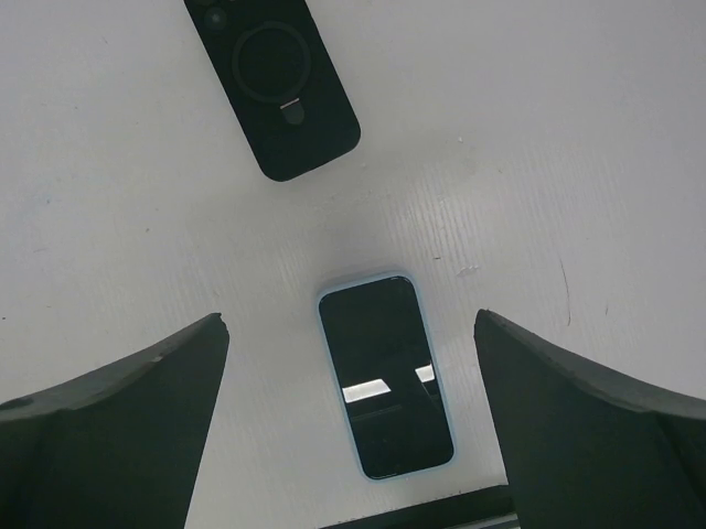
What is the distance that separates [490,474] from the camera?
0.33 meters

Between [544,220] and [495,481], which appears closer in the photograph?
[544,220]

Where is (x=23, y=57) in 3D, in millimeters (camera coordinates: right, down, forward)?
(-237, -153, 306)

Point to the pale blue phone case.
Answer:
[367,283]

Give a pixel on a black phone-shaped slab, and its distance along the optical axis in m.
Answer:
(273,83), 0.293 m

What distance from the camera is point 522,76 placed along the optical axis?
0.971 feet

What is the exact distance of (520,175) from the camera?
0.993 ft

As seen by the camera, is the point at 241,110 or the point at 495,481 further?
the point at 495,481

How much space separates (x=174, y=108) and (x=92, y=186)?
8.5 cm

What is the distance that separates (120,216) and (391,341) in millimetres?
218

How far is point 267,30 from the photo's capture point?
0.952ft

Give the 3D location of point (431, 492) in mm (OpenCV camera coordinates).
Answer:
(60, 170, 328)

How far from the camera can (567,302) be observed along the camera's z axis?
12.21 inches

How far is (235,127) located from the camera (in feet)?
1.00

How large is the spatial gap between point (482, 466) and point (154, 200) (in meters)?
0.32

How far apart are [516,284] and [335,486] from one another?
0.21 m

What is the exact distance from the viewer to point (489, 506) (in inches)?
12.99

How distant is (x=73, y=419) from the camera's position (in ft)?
0.23

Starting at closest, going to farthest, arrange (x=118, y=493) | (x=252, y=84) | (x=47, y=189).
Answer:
(x=118, y=493)
(x=252, y=84)
(x=47, y=189)
